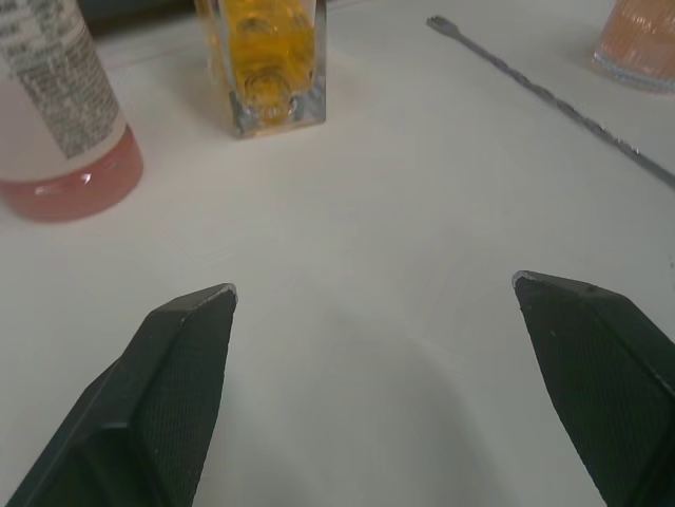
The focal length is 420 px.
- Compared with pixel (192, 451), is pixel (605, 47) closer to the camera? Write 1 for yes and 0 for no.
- 0
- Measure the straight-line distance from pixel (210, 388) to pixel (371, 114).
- I'd say 18.4 centimetres.
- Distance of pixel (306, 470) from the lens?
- It's about 11.2 centimetres away.
